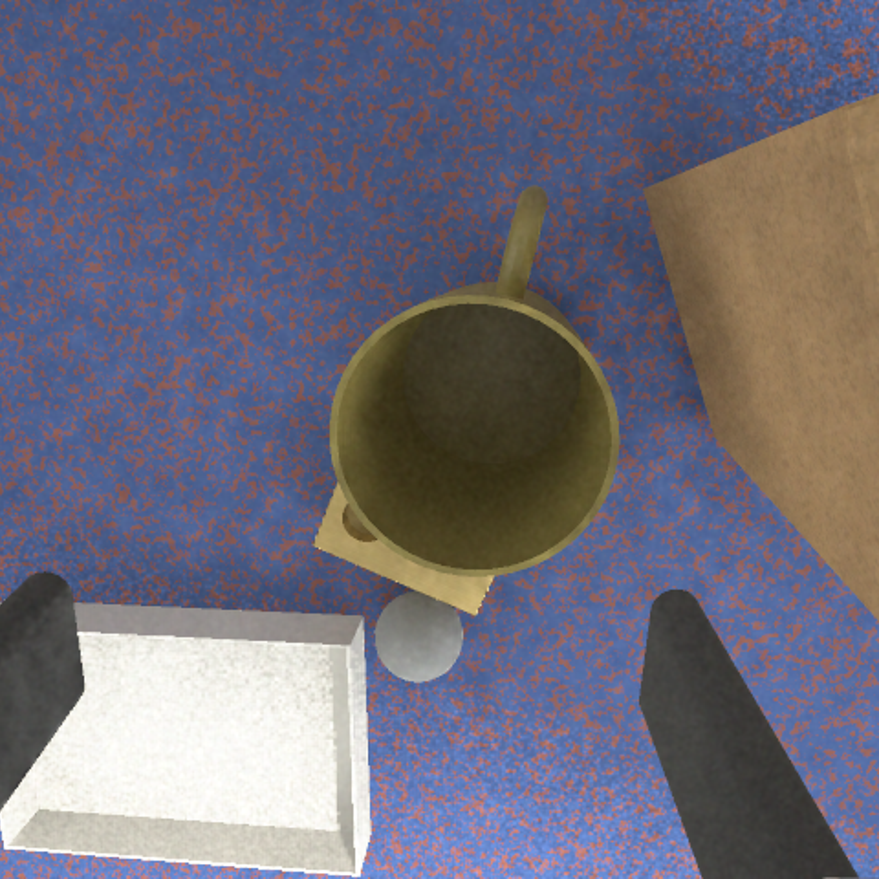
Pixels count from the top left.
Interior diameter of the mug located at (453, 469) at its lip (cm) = 8.8
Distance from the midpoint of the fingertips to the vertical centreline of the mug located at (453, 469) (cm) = 1.0
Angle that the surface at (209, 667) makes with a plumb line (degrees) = 90
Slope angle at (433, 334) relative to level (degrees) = 0
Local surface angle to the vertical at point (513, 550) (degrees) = 1
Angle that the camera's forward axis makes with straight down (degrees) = 16
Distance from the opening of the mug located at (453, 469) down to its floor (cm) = 11.6
